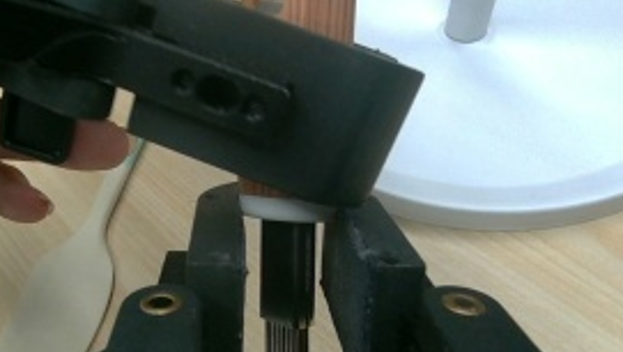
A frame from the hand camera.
Is the surface at (378, 316) located more distant from the camera compared to the surface at (152, 235)? Return JSON. Answer: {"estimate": false}
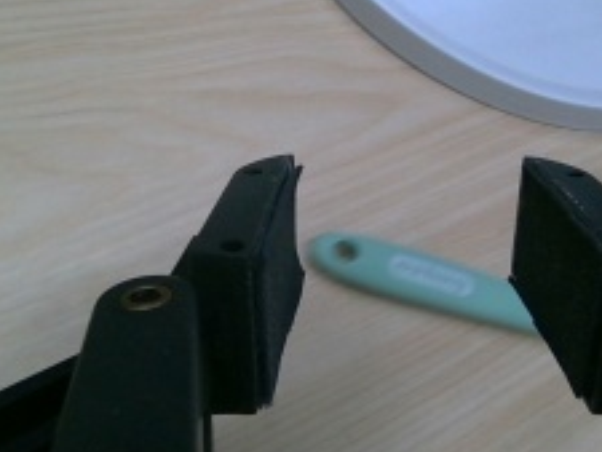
Is the surface at (437, 215) located more distant from the camera compared to the surface at (359, 14)? Return JSON. Answer: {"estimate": false}
